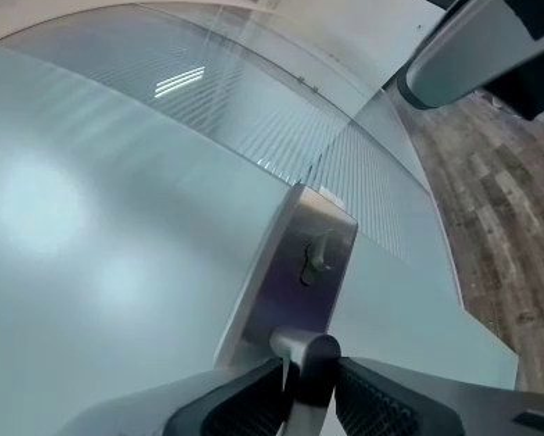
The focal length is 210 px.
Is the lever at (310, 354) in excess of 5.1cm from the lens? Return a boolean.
true
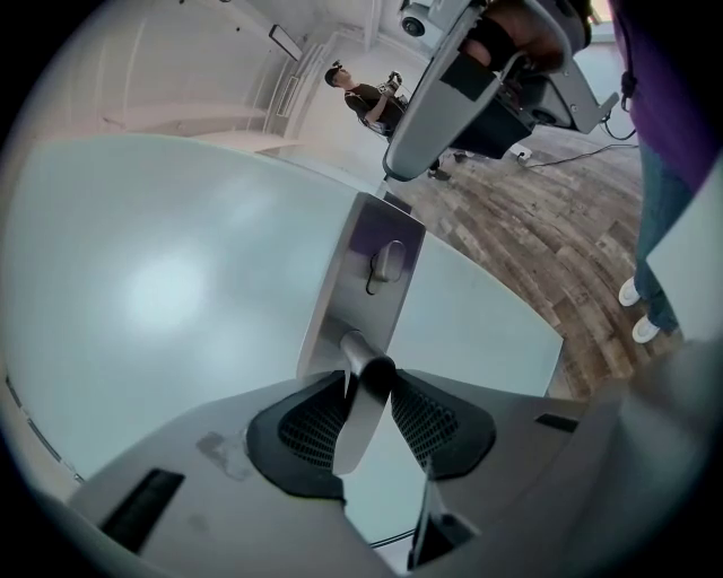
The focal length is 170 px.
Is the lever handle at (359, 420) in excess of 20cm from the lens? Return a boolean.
false
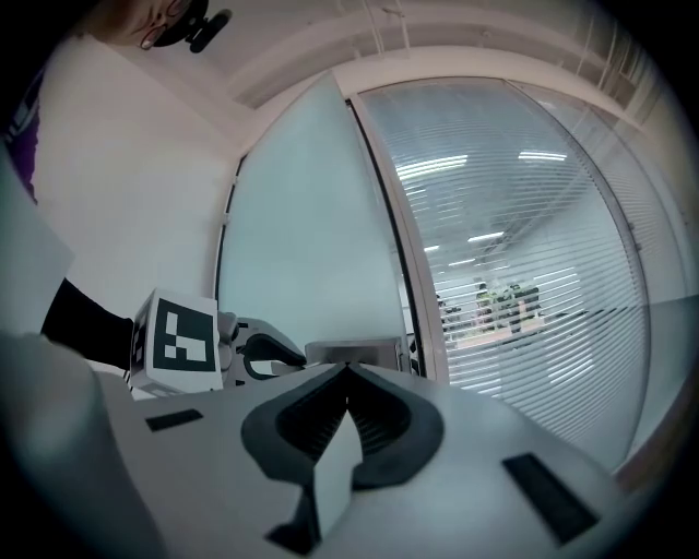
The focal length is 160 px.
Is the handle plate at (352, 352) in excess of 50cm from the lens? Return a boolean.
false
